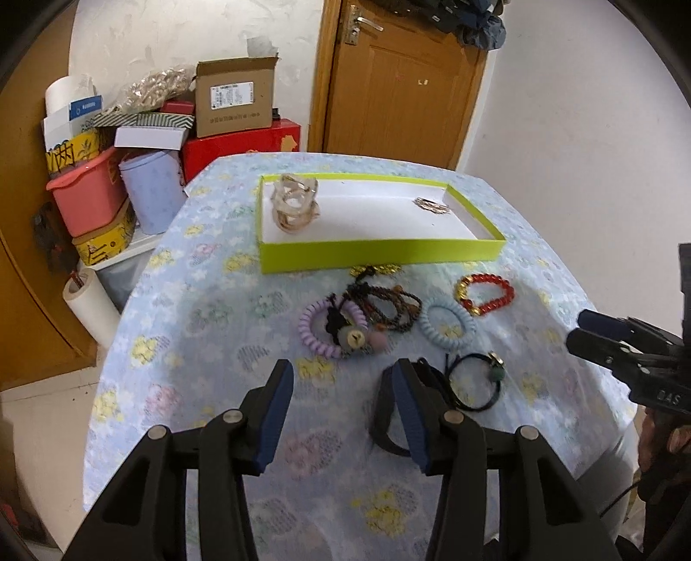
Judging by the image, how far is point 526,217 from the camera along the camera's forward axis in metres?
1.106

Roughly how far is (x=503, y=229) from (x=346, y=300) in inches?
12.84

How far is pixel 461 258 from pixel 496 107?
1.427 m

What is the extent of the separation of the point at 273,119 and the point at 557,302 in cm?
98.2

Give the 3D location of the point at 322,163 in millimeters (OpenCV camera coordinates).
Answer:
(-33, -238, 433)

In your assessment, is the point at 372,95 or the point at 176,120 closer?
the point at 176,120

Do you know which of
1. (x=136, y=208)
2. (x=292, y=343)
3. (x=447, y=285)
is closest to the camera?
(x=292, y=343)

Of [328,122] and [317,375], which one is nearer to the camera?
[317,375]

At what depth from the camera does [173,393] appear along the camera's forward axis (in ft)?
0.466

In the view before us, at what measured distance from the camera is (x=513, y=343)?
0.207 metres

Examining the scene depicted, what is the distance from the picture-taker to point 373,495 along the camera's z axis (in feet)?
0.388

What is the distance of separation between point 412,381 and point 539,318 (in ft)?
0.773

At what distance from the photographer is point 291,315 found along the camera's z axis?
0.201 meters

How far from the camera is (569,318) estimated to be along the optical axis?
0.791 feet

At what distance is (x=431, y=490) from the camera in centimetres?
12.1

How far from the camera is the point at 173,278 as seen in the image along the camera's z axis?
21.0 centimetres

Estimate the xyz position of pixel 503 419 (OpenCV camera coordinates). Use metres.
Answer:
(0.120, 0.092, 0.155)
